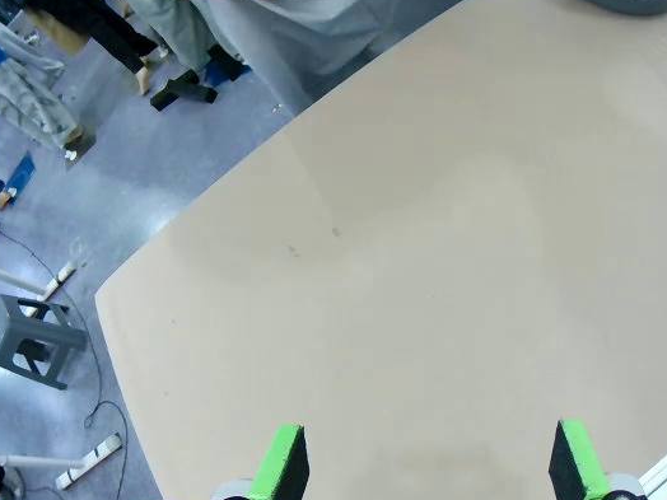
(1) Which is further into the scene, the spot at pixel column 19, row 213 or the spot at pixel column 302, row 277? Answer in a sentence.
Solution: The spot at pixel column 19, row 213 is more distant.
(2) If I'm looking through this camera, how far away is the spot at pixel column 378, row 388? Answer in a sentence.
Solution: It's about 0.451 m away.
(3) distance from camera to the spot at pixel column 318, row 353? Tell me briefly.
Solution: About 0.490 m from the camera.
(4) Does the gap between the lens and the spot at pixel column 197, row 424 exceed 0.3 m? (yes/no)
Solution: Yes.
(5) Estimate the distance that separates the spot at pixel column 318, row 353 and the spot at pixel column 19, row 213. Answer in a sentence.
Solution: That's roughly 2.978 m.
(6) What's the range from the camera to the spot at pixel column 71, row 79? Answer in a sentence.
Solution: I'd estimate 2.914 m.
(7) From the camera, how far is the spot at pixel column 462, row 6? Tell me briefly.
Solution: 0.578 m, roughly.
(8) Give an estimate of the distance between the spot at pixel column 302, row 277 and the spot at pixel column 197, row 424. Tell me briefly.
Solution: Looks like 0.223 m.
